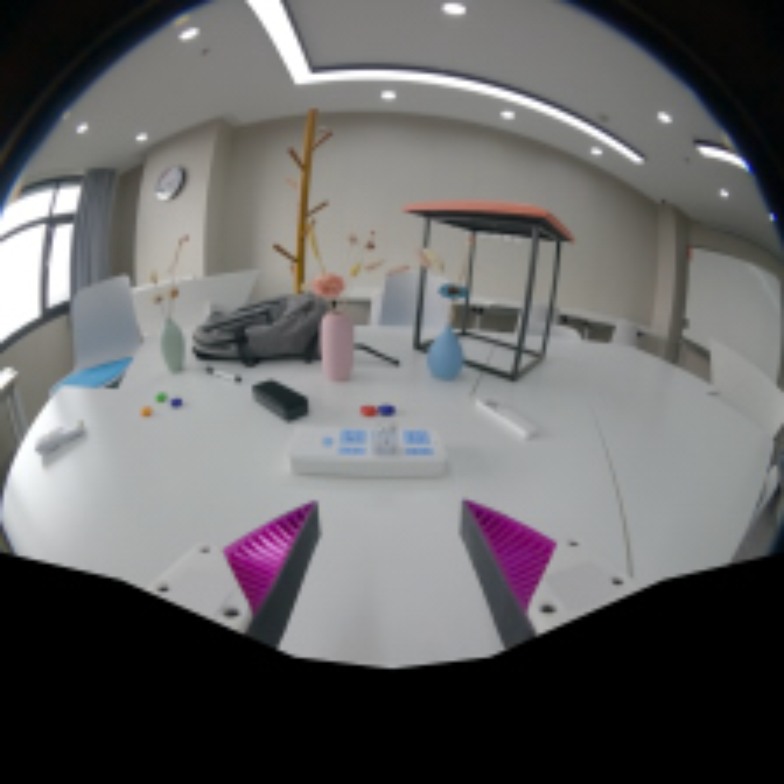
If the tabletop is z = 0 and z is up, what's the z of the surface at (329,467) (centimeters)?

1.5 centimeters

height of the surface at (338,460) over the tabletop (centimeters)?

2.5 centimeters

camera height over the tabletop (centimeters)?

26.4 centimeters

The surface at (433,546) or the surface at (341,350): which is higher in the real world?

the surface at (341,350)

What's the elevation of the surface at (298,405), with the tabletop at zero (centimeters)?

2.3 centimeters

